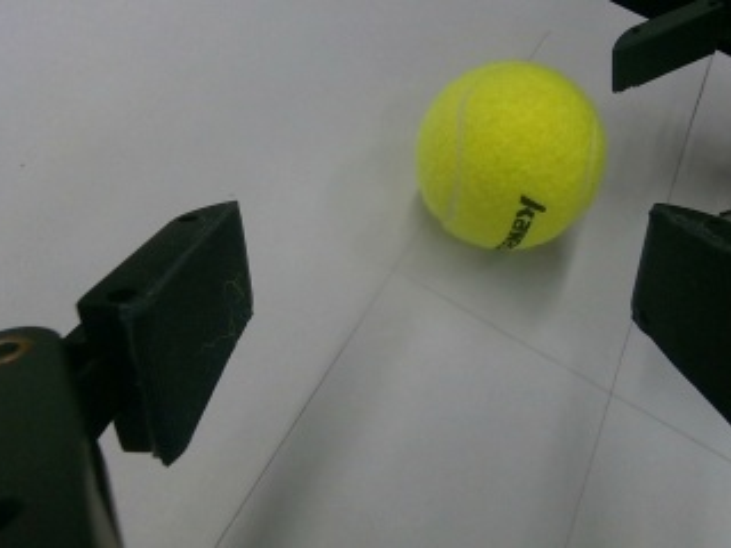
What distance is the tennis ball from the camera at? A rough figure will do.

6 inches

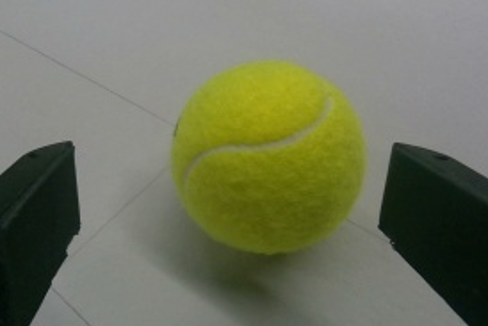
What distance is the tennis ball from the camera at? A rough figure will do.

4 inches

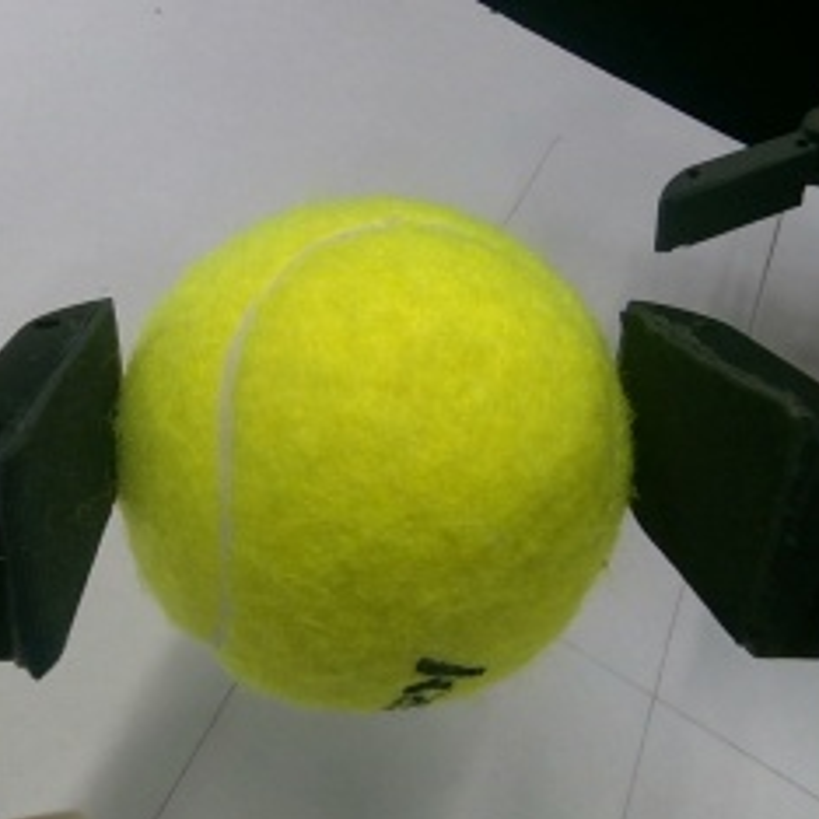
What distance is the tennis ball from the camera at? A rough figure will do.

3 inches

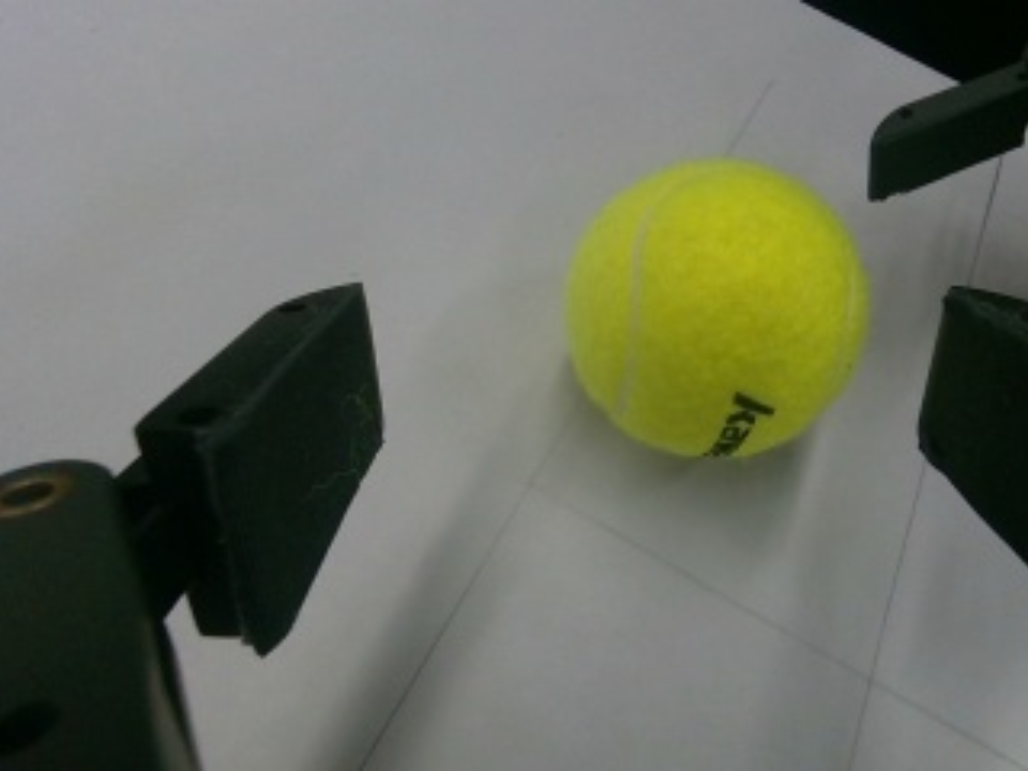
What distance is the tennis ball from the camera at? A rough figure will do.

5 inches

